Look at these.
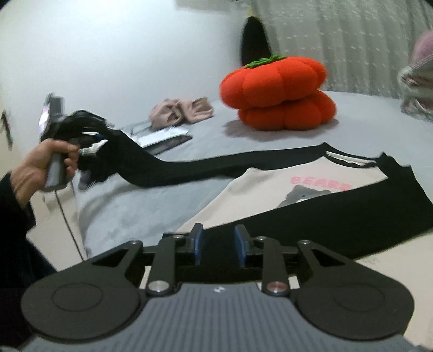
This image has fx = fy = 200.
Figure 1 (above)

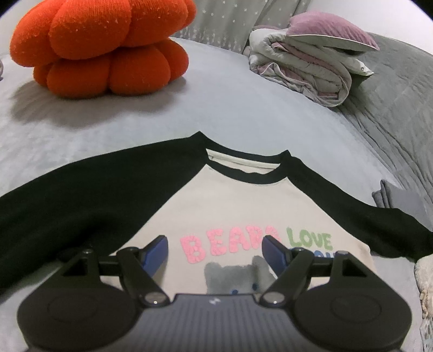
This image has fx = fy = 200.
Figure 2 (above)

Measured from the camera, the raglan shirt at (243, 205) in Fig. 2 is 231 millimetres away.
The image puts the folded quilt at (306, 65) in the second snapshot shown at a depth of 715 millimetres.
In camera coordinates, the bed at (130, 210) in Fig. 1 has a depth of 360 millimetres.
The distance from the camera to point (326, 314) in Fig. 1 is 37 millimetres.
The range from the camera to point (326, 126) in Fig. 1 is 579 millimetres.
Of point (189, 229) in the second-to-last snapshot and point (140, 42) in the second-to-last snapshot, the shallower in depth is point (189, 229) in the second-to-last snapshot.
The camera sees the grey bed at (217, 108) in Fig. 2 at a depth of 389 millimetres.
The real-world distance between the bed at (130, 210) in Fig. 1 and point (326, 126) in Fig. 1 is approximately 621 millimetres.
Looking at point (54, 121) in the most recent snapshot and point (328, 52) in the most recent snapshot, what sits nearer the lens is point (54, 121) in the most recent snapshot.
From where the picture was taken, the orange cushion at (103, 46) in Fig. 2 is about 208 millimetres away.
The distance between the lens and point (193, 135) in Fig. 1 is 729 millimetres.
